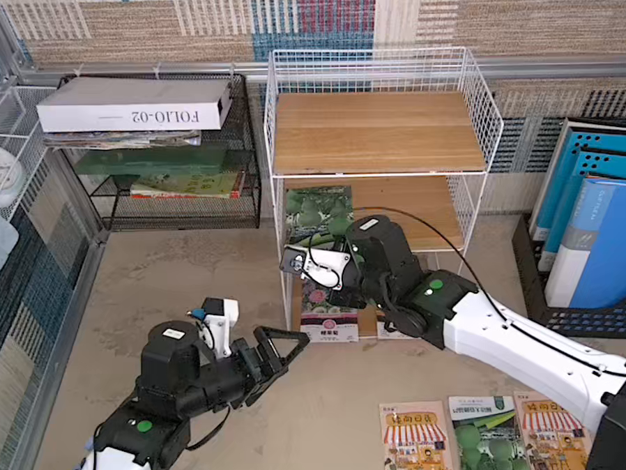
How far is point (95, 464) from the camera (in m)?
0.529
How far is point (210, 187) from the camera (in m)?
1.017
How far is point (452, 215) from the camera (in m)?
0.895
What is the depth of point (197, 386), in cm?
64.5
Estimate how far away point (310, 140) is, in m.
0.762
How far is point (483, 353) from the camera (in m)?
0.563
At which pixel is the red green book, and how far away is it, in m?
(191, 185), 1.023 m
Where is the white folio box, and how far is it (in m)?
(206, 101), 0.803 m
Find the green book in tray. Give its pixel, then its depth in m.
(155, 161), 0.971 m
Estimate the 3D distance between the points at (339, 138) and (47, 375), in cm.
75.2
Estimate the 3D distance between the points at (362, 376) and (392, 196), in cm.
34.5
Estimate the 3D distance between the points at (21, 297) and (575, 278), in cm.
101.2
